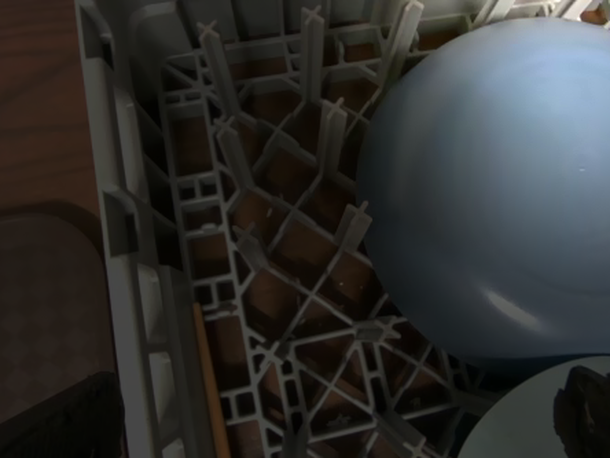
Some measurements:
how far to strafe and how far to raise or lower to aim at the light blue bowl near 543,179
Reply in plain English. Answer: Shift it 3.7 inches to the right and 0.6 inches up.
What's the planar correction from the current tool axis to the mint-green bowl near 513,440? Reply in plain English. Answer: Go 3.0 inches to the right and 3.2 inches down.
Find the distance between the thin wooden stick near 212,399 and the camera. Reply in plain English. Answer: Depth: 9.9 inches.
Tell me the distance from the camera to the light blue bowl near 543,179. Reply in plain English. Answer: The light blue bowl near 543,179 sits about 8.0 inches away.
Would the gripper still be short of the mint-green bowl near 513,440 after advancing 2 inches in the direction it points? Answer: Yes.
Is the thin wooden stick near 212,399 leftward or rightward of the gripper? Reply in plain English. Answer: left
